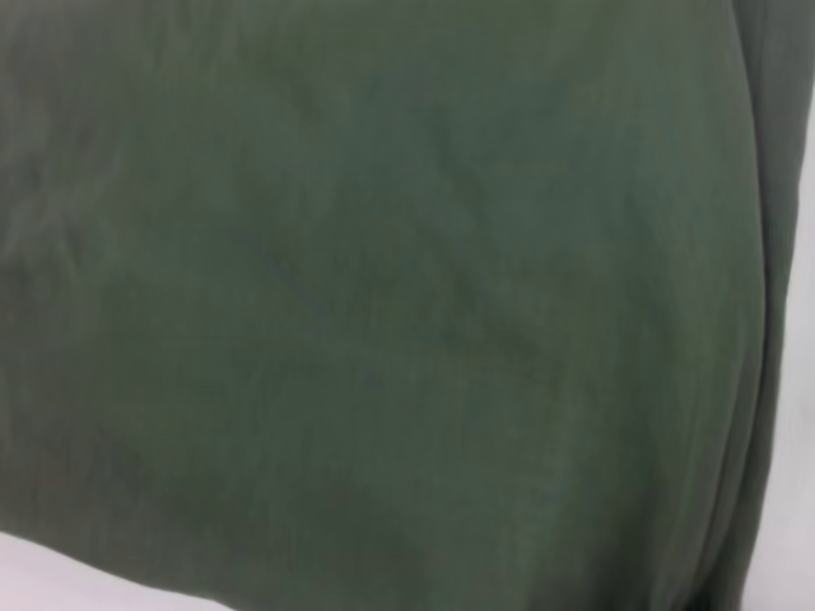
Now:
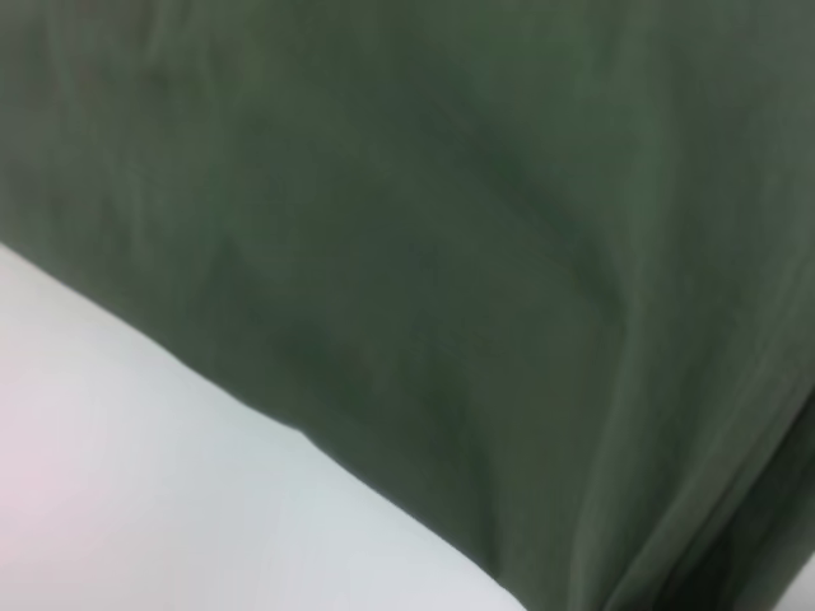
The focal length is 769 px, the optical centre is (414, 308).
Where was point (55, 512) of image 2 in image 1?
out of view
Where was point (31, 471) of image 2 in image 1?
out of view
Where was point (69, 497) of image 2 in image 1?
out of view
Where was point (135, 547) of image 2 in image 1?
out of view
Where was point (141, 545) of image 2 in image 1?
out of view
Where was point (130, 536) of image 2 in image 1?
out of view
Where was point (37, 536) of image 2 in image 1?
out of view
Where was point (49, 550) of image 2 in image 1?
out of view
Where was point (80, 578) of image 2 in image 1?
out of view
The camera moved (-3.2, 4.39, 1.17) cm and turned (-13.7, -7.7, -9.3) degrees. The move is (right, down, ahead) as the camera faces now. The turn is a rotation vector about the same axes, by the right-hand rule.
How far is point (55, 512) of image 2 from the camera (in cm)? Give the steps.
Same point in image 1: out of view, so can't triangulate
Depth ≈ 32.6 cm
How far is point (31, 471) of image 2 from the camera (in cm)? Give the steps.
Same point in image 1: out of view, so can't triangulate
Depth ≈ 33.7 cm
